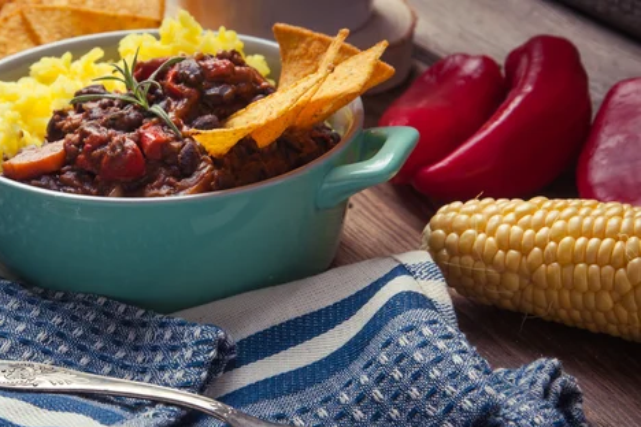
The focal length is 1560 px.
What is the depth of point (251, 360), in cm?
57.6
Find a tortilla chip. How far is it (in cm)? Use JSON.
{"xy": [77, 22], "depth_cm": 73.2}
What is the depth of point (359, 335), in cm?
57.4
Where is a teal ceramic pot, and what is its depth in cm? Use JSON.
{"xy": [149, 229], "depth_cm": 57.8}
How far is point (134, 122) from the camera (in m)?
0.603
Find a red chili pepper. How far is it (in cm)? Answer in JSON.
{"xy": [521, 129], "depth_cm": 69.0}
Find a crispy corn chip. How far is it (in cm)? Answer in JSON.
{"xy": [271, 110], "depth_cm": 57.7}
